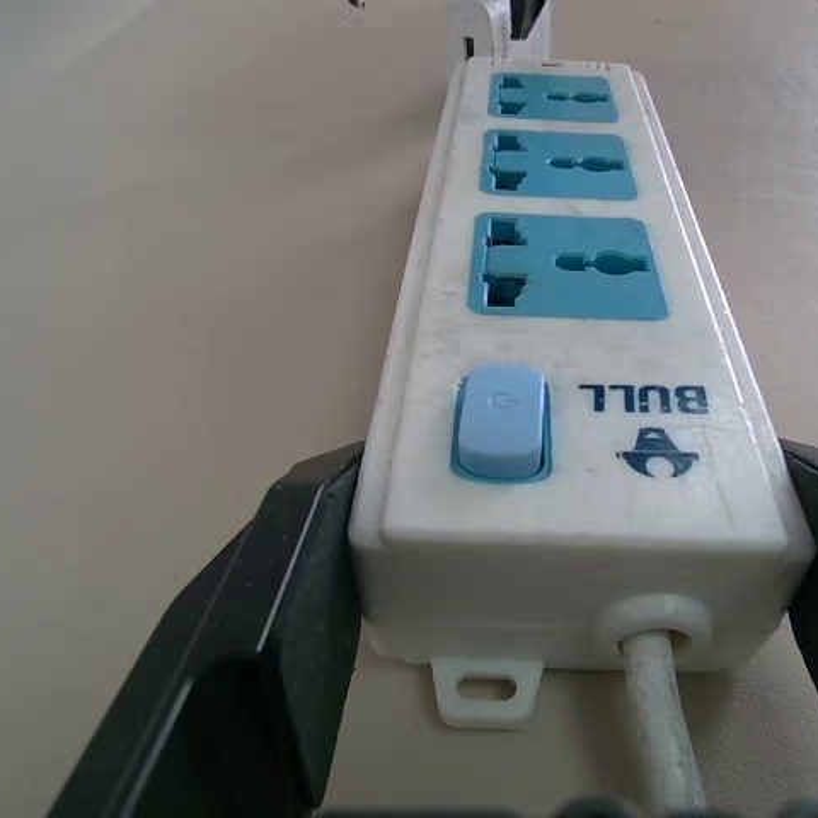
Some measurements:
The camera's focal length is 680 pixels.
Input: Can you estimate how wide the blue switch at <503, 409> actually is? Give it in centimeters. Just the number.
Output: 1.2
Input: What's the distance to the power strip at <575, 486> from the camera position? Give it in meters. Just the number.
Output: 0.083
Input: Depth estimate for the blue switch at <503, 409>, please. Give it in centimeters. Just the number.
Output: 8.7
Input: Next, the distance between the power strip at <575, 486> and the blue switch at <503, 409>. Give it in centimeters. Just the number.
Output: 1.4
